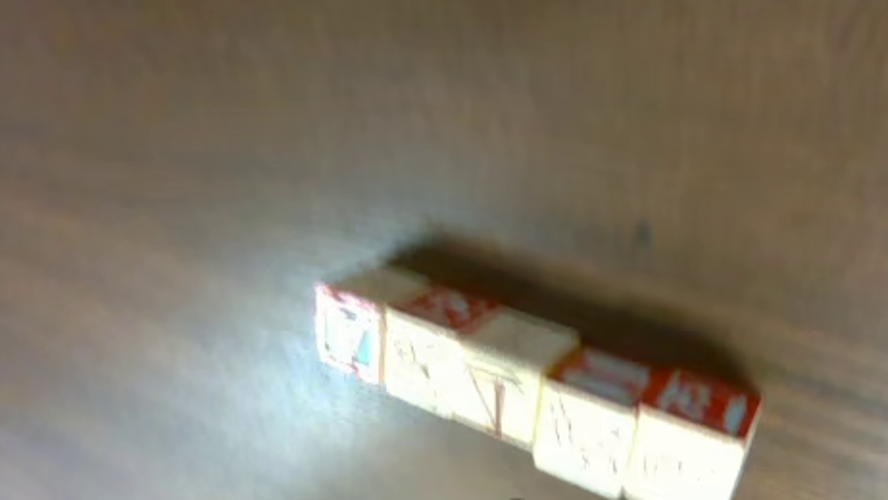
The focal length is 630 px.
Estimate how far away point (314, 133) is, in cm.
23.7
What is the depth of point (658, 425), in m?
0.171
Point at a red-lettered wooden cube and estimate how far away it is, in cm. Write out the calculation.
Position in the image: (696, 412)
Endpoints: (636, 430), (742, 466)
Size in the image = √((742 − 636)² + (466 − 430)²) = 112 px
True size ≈ 2.9 cm
Distance = focal length × true size ÷ size in the image = 630 × 2.9 ÷ 112 = 16.3 cm
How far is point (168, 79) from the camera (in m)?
0.267
